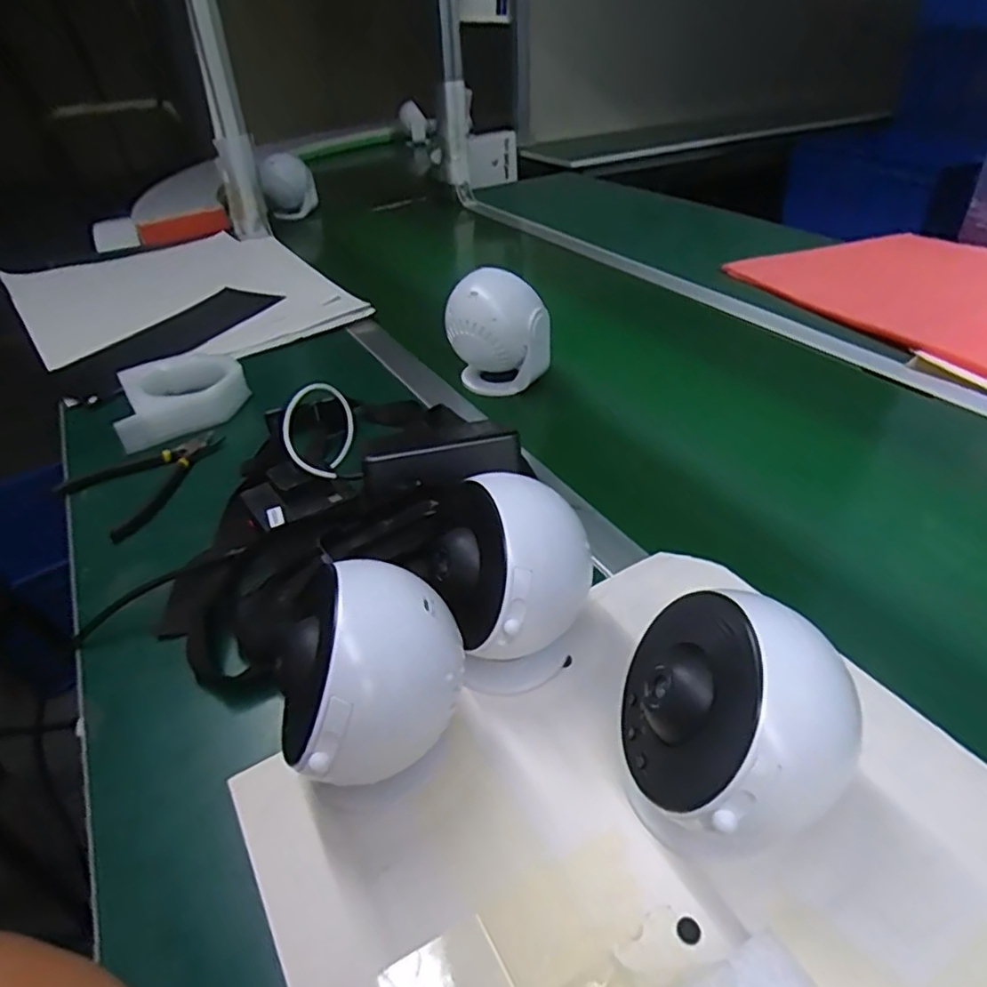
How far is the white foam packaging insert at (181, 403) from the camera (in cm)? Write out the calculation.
Edges: (113, 426), (246, 382)
True span across the view ~ 15.0 cm
Span in pixels = sqrt((246 - 113)**2 + (426 - 382)**2) = 140 px
Focal length ~ 640 px
Depth = focal length * true span / span in pixels = 640 * 15.0 / 140 = 68.6 cm
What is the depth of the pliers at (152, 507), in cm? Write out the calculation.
Edges: (59, 492), (222, 437)
True span across the view ~ 16.1 cm
Span in pixels = sqrt((222 - 59)**2 + (492 - 437)**2) = 172 px
Depth = focal length * true span / span in pixels = 640 * 16.1 / 172 = 59.9 cm
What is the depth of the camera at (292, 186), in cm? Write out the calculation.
Edges: (287, 152), (287, 220)
True span across the view ~ 13.9 cm
Span in pixels = 220 - 152 = 68 px
Depth = focal length * true span / span in pixels = 640 * 13.9 / 68 = 130.8 cm
